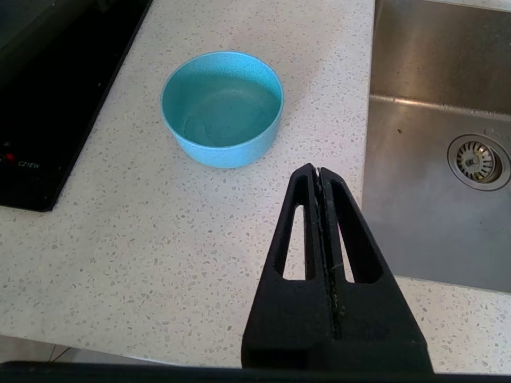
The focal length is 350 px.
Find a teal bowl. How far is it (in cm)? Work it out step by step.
Position in the image: (222, 108)
Opposite edges: (209, 166), (231, 51)
Span in pixels = sqrt((231 - 209)**2 + (166 - 51)**2) = 117 px
Physical span ~ 11.1 cm
Depth = focal length * physical span / span in pixels = 350 * 11.1 / 117 = 33.2 cm
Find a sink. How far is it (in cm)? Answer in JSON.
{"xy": [480, 160], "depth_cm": 47.9}
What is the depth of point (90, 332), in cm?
26.5
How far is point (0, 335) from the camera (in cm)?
26.7
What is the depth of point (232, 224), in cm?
30.3
